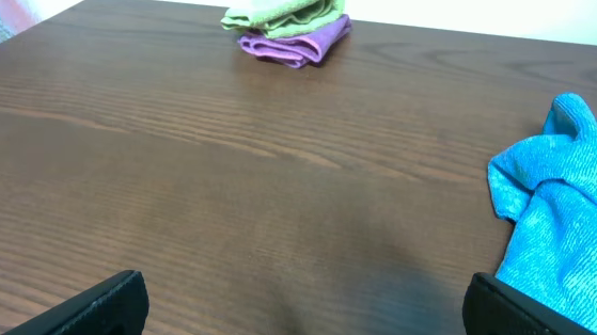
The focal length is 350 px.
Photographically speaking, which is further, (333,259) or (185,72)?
(185,72)

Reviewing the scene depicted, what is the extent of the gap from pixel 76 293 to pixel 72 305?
0.206 metres

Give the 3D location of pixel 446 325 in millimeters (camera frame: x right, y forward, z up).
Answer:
(96, 222, -103)

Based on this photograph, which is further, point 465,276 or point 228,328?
point 465,276

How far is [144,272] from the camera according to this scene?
24.9 cm

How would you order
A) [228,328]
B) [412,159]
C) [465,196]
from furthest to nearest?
[412,159]
[465,196]
[228,328]

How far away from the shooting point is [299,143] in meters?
0.350

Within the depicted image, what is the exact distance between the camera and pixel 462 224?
0.278 metres

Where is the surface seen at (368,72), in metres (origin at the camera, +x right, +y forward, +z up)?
(0.092, 0.452, 0.125)

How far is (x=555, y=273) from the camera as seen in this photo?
8.87 inches

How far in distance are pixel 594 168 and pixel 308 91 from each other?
281 mm

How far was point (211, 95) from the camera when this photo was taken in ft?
1.350

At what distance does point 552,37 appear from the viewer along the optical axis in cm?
53.5

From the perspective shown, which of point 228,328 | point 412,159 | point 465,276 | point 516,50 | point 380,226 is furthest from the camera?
point 516,50

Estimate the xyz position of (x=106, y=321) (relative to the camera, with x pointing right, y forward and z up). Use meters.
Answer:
(-0.043, 0.078, -0.035)

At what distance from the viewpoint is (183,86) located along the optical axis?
425mm

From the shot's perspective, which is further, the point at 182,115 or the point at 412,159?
the point at 182,115

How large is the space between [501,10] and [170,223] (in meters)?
0.565

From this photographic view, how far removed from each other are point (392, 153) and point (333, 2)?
0.826 ft

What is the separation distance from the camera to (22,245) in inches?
10.40

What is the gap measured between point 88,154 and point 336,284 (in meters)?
0.268

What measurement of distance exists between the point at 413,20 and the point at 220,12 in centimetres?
32.5

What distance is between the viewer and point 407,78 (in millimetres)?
441
